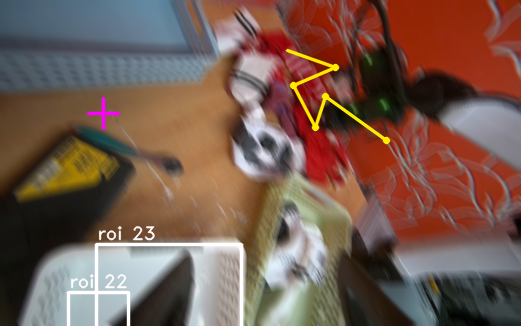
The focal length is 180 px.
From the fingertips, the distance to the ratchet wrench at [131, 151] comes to two hundred eighty-five millimetres.
